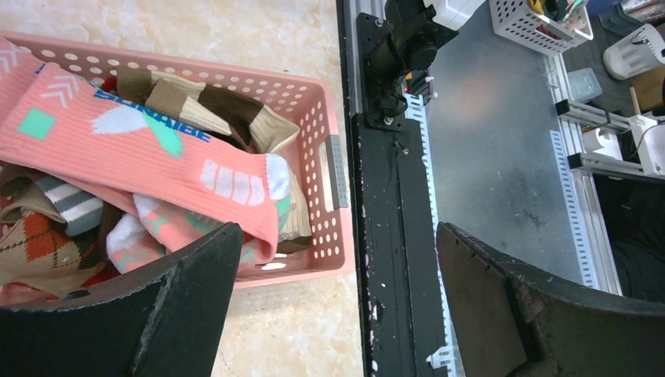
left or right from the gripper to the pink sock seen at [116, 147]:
Left
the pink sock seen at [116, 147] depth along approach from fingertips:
0.107m
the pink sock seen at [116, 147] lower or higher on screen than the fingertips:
Higher
